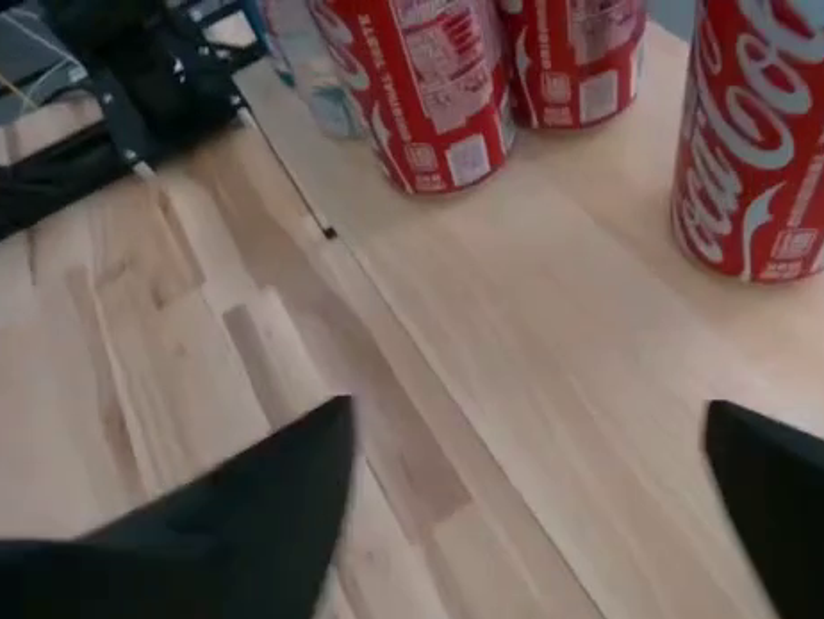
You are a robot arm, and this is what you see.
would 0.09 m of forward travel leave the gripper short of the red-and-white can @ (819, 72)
no
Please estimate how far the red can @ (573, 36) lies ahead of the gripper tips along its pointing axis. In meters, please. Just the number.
0.145
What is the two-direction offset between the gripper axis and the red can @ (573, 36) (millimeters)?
right: 21 / up: 80
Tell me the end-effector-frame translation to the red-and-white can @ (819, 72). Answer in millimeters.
right: 66 / up: 63 / forward: 49
